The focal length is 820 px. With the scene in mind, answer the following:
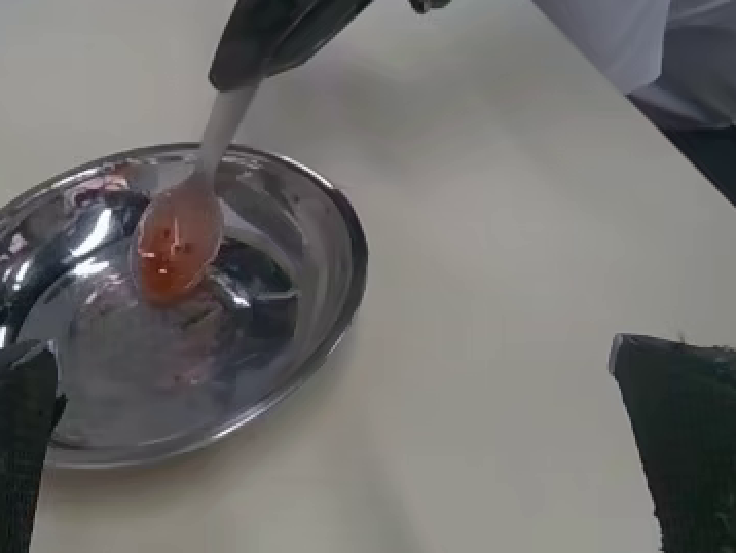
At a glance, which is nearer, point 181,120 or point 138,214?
point 138,214

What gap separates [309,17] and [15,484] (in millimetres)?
192

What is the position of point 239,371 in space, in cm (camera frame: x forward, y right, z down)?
(23.6, -3.8, 2.8)

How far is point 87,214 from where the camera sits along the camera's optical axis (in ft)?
0.879

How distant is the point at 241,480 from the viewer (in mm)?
216

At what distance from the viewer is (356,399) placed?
9.22 inches

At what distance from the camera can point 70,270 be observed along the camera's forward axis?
0.864ft

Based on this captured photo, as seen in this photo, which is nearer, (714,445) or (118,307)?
(714,445)

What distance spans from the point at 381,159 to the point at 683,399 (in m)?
0.238

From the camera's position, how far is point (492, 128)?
329 mm

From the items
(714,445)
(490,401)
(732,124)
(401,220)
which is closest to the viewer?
(714,445)

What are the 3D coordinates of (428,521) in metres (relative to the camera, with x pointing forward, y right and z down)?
(0.205, 0.015, 0.061)

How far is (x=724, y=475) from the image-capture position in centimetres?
8.1

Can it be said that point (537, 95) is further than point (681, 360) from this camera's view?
Yes

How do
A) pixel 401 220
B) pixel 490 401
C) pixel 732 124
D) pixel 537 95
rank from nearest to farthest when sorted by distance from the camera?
pixel 490 401 < pixel 401 220 < pixel 537 95 < pixel 732 124

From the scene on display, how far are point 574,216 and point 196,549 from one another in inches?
6.56

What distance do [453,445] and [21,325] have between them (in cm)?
13.8

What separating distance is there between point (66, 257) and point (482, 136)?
16.4 centimetres

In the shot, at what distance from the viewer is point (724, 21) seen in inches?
24.51

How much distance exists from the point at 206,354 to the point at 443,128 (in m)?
0.145

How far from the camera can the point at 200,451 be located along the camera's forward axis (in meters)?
0.222

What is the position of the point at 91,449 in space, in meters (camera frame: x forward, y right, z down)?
(0.205, -0.072, 0.045)

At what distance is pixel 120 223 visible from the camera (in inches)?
10.72
